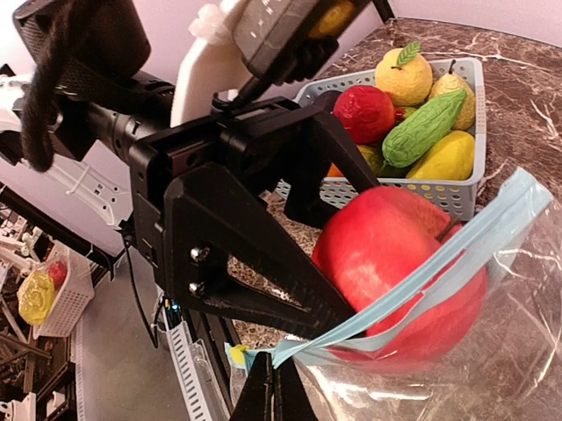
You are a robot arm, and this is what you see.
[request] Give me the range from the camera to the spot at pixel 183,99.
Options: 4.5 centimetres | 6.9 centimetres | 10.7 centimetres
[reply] 10.7 centimetres
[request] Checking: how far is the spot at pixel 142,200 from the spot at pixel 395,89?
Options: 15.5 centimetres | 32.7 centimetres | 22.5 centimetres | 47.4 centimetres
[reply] 32.7 centimetres
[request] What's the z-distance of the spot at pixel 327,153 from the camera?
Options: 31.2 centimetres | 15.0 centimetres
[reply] 15.0 centimetres
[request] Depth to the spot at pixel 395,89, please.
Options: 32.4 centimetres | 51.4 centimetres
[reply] 32.4 centimetres
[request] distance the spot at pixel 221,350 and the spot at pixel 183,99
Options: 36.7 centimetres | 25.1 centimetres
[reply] 36.7 centimetres
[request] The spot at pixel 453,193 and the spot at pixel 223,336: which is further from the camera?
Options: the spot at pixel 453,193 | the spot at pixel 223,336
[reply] the spot at pixel 223,336
